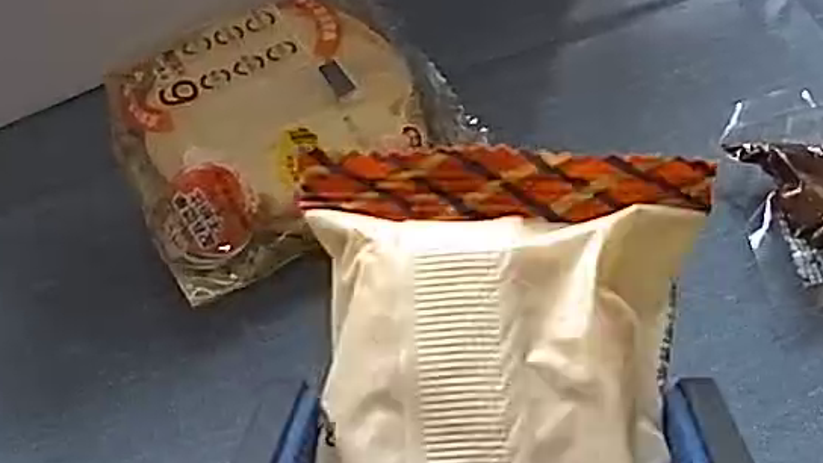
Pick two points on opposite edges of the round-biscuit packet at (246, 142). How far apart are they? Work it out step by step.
Real size ≈ 8.6 cm
Edges: (138, 203), (412, 51)
Size in the image = √((412 − 138)² + (203 − 51)²) = 313 px
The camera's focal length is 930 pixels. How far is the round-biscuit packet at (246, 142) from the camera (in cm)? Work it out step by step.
Distance from the camera = focal length × real size / size in the image = 930 × 8.6 / 313 = 25.6 cm
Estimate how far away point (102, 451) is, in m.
0.191
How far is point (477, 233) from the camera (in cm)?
11.9
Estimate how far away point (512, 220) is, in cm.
12.1
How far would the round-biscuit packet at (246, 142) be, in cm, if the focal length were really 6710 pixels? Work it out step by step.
Distance from the camera = focal length × real size / size in the image = 6710 × 8.6 / 313 = 184.4 cm
